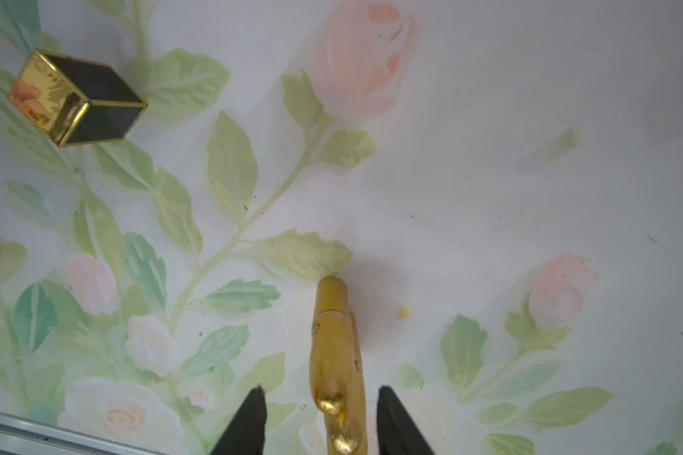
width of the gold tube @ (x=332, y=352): 1.7cm
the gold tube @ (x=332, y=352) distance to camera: 12.0cm
